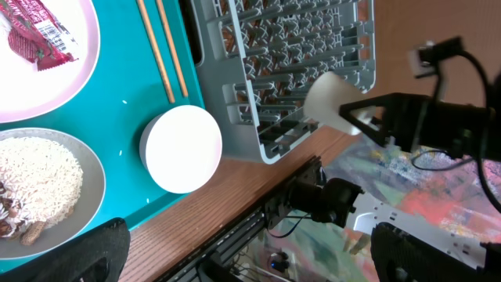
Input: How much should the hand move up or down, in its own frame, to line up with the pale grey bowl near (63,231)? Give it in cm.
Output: 13.0 centimetres down
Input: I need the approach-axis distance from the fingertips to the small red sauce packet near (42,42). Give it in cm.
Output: 18.4 centimetres
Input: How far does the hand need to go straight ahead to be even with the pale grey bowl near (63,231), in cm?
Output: 12.6 centimetres
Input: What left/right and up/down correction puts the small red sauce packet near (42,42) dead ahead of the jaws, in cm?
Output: 19.7 centimetres left, 5.2 centimetres up
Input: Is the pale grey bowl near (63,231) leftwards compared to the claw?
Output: yes
